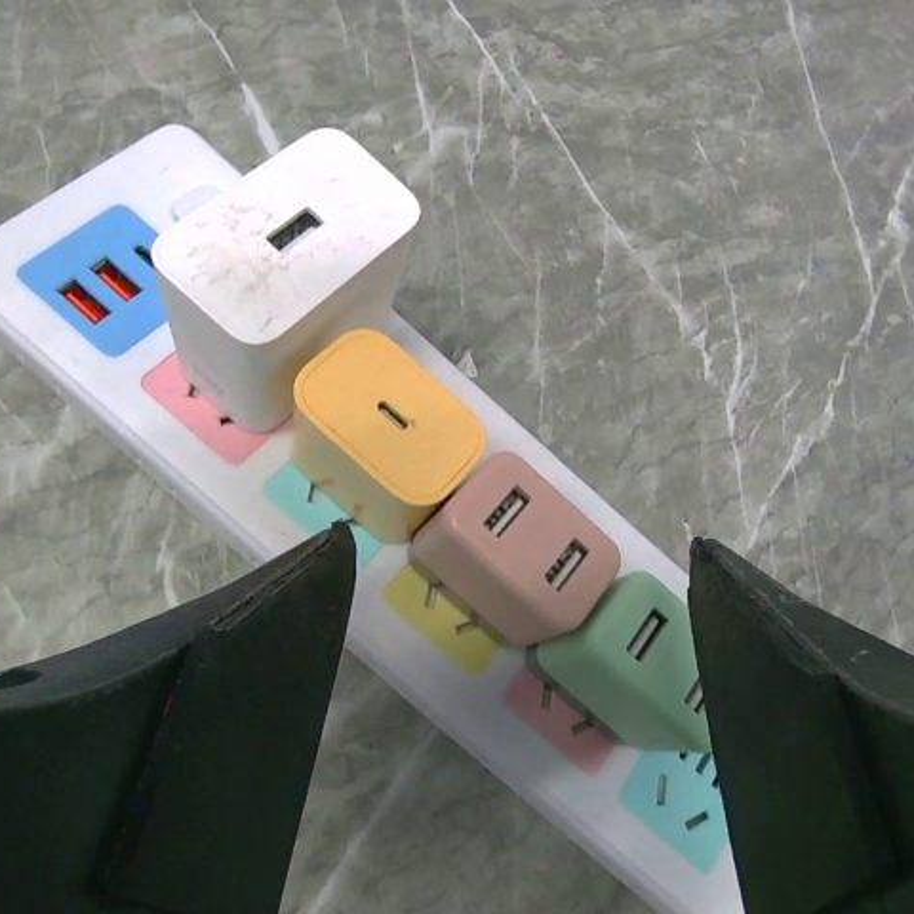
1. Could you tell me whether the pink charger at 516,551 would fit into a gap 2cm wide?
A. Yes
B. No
B.
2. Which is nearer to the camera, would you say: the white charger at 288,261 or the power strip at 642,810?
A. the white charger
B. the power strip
A.
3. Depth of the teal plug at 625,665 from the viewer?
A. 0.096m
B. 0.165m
B.
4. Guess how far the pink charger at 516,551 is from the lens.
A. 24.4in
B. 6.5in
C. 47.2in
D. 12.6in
B.
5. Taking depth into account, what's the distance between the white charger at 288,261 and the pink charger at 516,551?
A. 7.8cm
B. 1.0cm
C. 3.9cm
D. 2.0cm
A.
